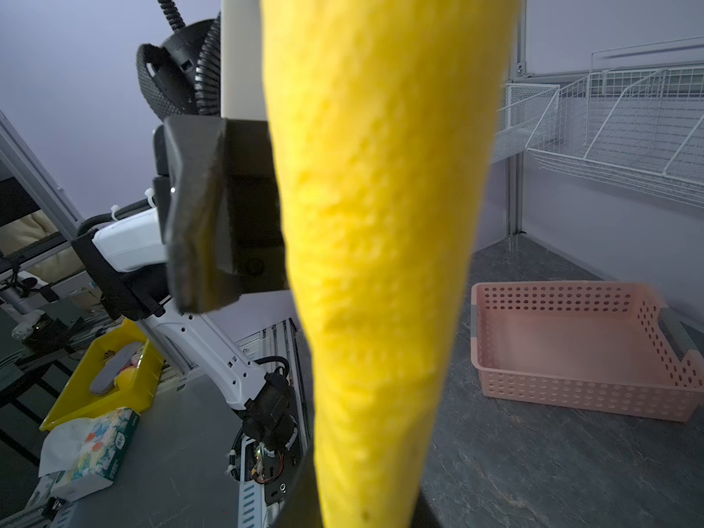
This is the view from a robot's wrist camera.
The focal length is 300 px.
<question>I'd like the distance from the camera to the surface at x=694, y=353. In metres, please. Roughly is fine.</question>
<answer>0.41 metres.</answer>
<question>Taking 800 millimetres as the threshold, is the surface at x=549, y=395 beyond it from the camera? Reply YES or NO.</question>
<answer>NO.</answer>
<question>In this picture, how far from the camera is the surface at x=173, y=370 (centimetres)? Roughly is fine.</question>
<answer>82 centimetres.</answer>
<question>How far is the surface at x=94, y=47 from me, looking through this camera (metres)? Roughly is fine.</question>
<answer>0.50 metres.</answer>
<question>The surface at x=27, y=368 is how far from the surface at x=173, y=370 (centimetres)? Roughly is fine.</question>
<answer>67 centimetres.</answer>
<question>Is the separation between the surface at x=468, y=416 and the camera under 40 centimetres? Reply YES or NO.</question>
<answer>NO.</answer>
